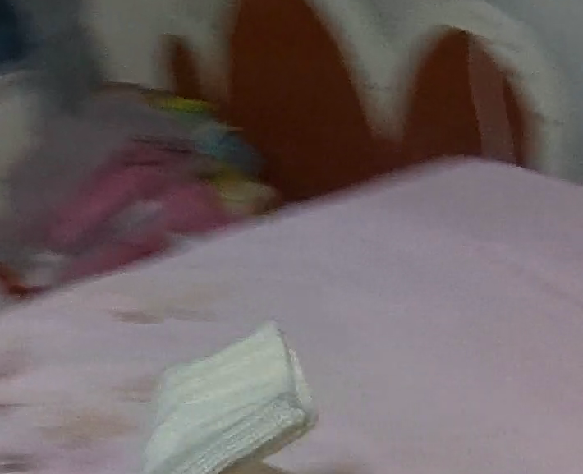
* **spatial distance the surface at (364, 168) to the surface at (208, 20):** 0.69 metres
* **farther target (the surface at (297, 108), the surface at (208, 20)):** the surface at (208, 20)
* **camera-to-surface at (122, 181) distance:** 1.30 metres
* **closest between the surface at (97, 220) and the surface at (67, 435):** the surface at (67, 435)
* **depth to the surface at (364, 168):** 1.21 metres
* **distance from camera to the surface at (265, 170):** 1.51 metres
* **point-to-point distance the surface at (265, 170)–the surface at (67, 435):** 1.20 metres
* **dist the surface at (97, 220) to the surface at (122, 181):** 0.10 metres
